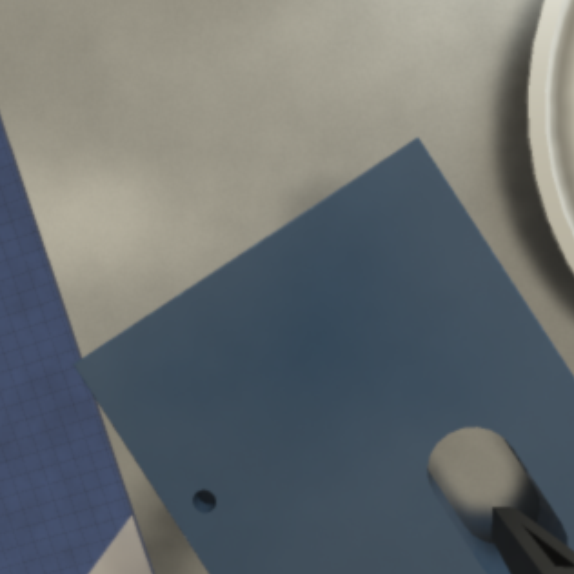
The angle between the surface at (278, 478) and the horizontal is 0°.
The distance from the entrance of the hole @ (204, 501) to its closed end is 0.2 inches.
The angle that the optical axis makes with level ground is 82°.
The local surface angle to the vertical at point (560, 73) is 58°.
